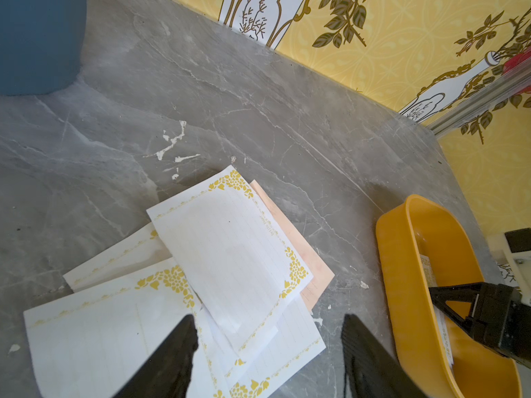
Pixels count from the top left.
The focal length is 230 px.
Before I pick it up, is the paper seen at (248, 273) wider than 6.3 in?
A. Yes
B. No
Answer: B
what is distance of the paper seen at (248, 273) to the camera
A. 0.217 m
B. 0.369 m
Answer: A
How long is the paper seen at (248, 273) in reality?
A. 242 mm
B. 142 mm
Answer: B
